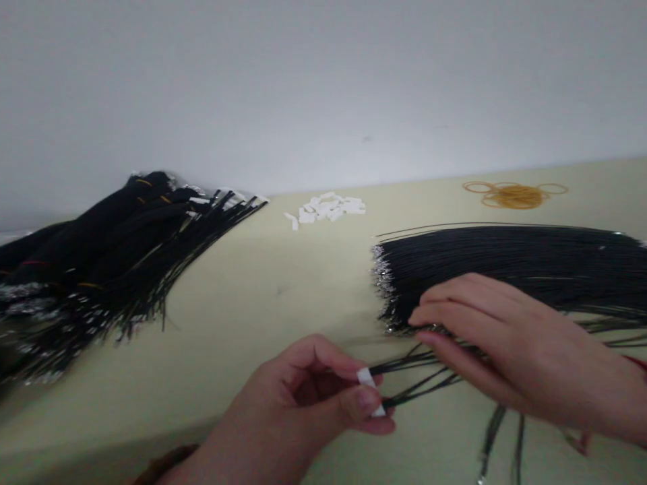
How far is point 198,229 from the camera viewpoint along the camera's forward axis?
0.39 meters

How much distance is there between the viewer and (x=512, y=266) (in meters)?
0.22

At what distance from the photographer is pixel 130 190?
16.54 inches

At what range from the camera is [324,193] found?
1.442 ft

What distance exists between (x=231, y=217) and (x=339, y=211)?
200 millimetres

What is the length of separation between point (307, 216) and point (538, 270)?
12.81 inches

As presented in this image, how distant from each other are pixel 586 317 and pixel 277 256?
337 mm

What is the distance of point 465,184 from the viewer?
39.1cm

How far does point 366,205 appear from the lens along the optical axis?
0.38m

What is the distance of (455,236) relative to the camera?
10.89 inches

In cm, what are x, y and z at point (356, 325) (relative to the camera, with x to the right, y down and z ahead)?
(3.3, 10.8, 20.7)

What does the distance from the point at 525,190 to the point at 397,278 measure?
322mm

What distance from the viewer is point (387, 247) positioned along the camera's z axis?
28.3 centimetres

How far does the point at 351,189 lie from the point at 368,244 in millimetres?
200

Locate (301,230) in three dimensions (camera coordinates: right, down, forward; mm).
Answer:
(-34, -26, 352)

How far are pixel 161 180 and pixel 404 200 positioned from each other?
0.45 meters

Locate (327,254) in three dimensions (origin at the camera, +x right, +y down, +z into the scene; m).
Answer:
(0.006, 0.023, 0.297)

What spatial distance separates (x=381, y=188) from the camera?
1.393ft
